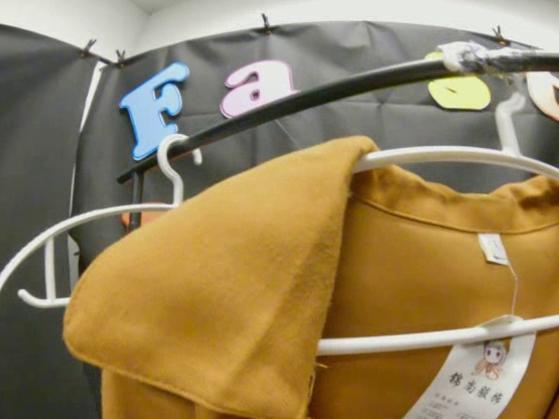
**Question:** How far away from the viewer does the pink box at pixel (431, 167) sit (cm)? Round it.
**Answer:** The camera can't see the pink box from here.

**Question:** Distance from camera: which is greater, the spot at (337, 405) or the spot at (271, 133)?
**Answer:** The spot at (271, 133)

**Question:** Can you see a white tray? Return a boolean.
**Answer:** False

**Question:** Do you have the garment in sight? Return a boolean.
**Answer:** True

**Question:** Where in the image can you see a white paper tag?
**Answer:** (470, 387)

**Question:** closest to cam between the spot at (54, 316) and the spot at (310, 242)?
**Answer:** The spot at (310, 242)

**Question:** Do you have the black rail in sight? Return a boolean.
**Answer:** True

